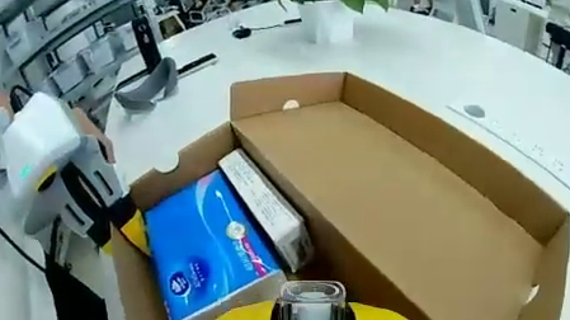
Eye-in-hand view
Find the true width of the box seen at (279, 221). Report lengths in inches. 1.1
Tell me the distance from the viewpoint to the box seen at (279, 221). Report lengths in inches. 7.9
